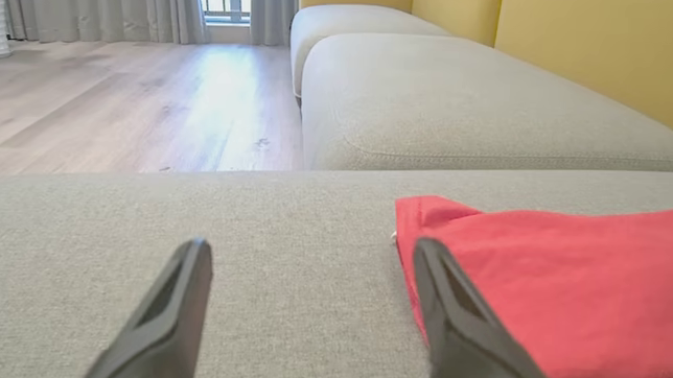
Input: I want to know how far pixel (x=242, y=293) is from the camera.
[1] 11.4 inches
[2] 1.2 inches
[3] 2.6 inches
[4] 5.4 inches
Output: [1] 11.4 inches
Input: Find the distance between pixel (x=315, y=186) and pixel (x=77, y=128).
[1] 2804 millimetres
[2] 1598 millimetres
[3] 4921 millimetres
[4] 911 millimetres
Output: [2] 1598 millimetres
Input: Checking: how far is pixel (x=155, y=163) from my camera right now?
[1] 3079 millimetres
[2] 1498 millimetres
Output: [2] 1498 millimetres
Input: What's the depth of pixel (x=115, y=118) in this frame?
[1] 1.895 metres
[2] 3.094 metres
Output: [1] 1.895 metres
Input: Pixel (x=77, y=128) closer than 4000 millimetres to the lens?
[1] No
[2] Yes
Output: [2] Yes
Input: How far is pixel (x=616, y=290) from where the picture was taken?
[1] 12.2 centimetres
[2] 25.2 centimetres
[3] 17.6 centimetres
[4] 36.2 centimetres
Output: [2] 25.2 centimetres
